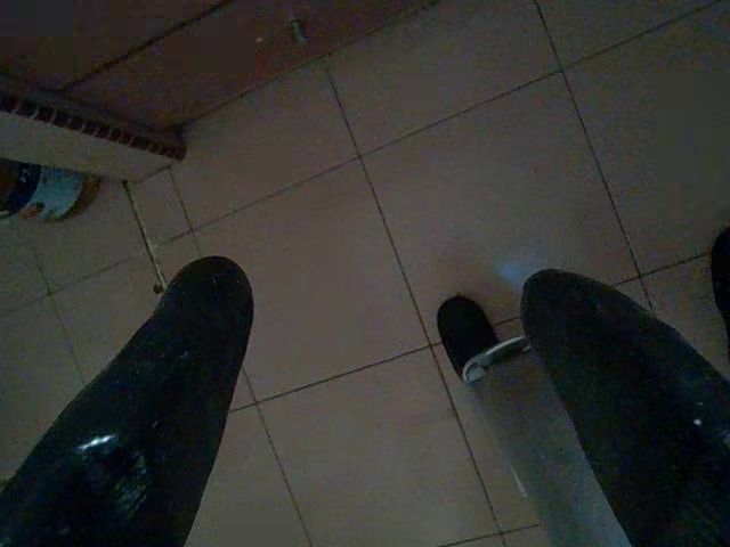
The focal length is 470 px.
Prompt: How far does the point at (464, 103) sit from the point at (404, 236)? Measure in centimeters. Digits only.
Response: 19.6

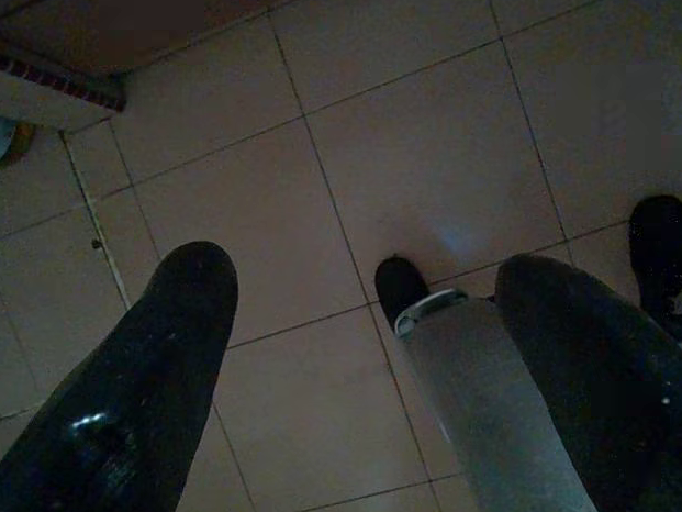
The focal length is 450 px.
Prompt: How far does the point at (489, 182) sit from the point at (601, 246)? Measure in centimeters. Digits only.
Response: 17.5

